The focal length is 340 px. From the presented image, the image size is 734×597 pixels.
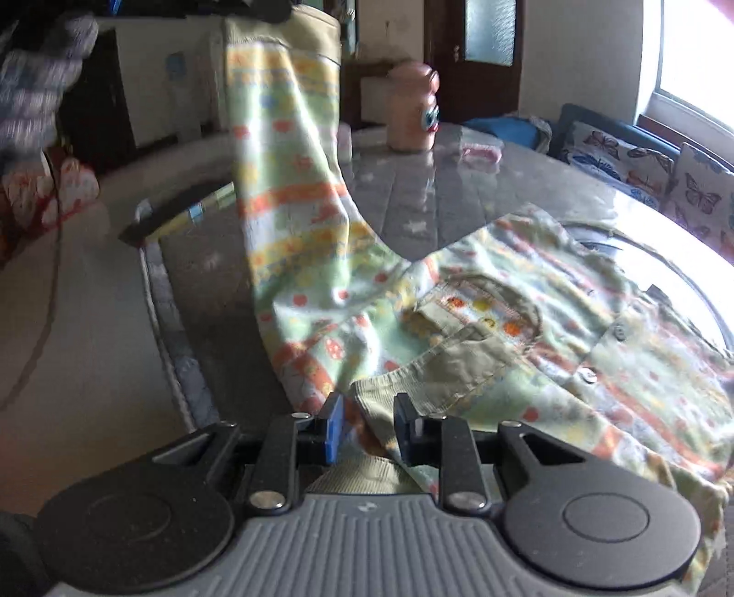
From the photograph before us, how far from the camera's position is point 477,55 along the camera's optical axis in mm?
2012

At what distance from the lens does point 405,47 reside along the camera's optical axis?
2126 millimetres

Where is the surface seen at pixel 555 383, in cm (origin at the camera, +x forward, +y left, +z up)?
(18.0, -11.4, -4.0)

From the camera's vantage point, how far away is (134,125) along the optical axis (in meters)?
3.193

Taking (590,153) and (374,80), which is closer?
(590,153)

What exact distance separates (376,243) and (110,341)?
0.248 metres

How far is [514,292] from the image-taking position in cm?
24.3

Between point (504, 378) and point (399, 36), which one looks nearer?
point (504, 378)

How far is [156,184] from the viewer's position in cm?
255.8

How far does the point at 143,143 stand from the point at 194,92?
0.976m

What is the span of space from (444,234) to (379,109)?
3.046 m

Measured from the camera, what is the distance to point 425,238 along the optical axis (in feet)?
1.047

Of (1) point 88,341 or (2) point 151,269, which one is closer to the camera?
(1) point 88,341

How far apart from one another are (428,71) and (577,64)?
5.766 feet

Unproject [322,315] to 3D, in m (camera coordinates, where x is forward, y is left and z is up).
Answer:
(0.225, 0.029, 0.001)

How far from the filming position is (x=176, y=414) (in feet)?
0.609

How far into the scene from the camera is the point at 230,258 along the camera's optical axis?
0.304 metres
